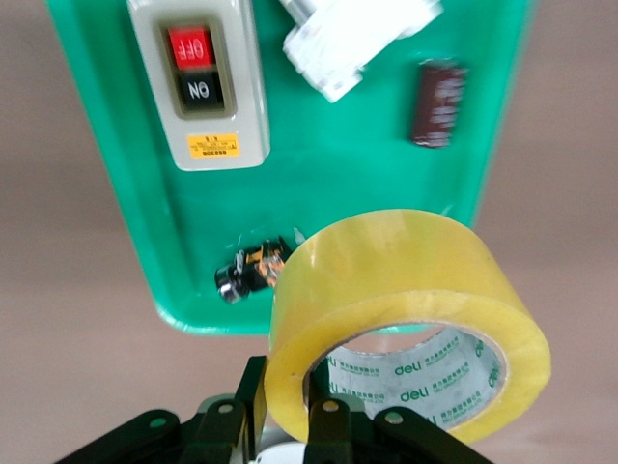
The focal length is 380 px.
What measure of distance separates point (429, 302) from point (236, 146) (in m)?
0.16

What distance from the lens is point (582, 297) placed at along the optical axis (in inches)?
14.58

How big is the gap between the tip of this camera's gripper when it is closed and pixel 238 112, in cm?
14.6

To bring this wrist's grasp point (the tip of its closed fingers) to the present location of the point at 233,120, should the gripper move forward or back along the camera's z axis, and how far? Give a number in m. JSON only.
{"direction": "forward", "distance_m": 0.052}

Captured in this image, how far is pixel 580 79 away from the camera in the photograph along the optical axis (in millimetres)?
250

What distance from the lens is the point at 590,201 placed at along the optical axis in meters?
0.31

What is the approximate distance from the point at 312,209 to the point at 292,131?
67 millimetres

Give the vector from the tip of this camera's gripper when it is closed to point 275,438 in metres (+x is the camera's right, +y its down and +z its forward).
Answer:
(-0.041, 0.221, 0.357)

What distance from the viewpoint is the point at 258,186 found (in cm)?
29.7

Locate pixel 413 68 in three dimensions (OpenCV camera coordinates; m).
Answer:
(0.067, -0.111, 0.245)

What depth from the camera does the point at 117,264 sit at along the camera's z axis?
344 millimetres

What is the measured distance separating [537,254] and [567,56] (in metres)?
0.17

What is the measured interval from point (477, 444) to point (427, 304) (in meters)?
0.56

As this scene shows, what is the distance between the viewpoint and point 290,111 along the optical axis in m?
0.26

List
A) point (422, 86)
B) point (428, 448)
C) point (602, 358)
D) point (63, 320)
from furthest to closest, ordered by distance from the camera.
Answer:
point (602, 358)
point (63, 320)
point (422, 86)
point (428, 448)

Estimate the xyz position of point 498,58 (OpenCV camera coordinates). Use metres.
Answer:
(0.110, -0.104, 0.218)

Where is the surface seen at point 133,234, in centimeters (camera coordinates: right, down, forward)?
(-13.8, -0.1, 28.9)

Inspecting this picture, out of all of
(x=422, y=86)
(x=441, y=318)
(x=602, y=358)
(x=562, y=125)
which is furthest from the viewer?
(x=602, y=358)

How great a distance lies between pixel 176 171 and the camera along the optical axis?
289 millimetres

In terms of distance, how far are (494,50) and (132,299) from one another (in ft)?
1.20

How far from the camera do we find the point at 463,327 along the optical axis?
122mm

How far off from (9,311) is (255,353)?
25.5 cm

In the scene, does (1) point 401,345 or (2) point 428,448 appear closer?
(2) point 428,448

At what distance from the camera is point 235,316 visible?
0.36 meters

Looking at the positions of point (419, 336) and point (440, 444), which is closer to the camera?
point (440, 444)

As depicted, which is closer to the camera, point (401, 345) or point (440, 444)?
point (440, 444)

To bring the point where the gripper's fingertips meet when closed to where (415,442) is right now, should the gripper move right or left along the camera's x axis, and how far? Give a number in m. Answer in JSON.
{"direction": "right", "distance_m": 0.038}
